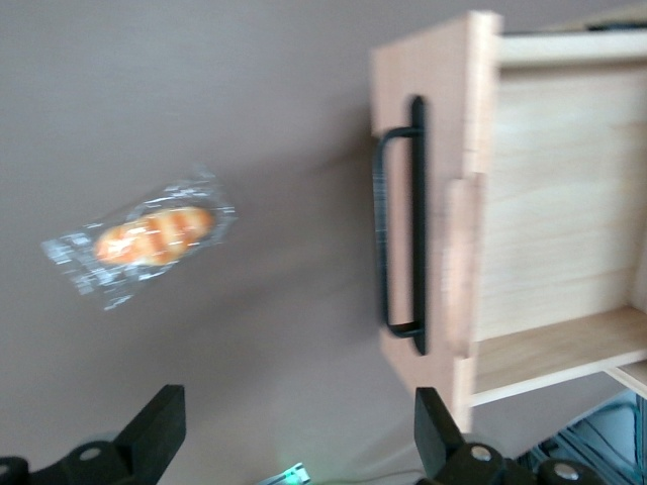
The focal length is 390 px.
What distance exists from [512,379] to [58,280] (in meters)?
0.516

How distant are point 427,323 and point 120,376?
427mm

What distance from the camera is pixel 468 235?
0.853 ft

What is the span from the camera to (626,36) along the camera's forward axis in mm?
291

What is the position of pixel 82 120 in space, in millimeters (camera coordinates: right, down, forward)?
(-266, -139, 425)

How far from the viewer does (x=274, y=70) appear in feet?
1.522

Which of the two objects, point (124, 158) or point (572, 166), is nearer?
point (572, 166)

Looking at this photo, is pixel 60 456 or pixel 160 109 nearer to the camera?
pixel 160 109

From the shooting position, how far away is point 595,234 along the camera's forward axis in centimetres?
43.0

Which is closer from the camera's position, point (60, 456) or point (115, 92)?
point (115, 92)

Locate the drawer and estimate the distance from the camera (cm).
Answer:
[550,212], 40.4 cm

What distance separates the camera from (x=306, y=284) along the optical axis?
0.563 meters

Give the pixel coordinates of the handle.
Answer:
(381, 238)

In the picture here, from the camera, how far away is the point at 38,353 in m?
0.485

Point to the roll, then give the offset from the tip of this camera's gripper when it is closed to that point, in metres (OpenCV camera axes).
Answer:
(148, 238), offset (-0.201, -0.063, 0.304)

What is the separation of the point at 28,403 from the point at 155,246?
10.58 inches

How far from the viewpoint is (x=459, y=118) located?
239mm

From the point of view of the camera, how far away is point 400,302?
13.52 inches

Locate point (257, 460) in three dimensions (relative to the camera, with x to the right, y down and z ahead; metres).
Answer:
(-0.112, 0.345, 0.633)

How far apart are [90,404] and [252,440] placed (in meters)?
0.240
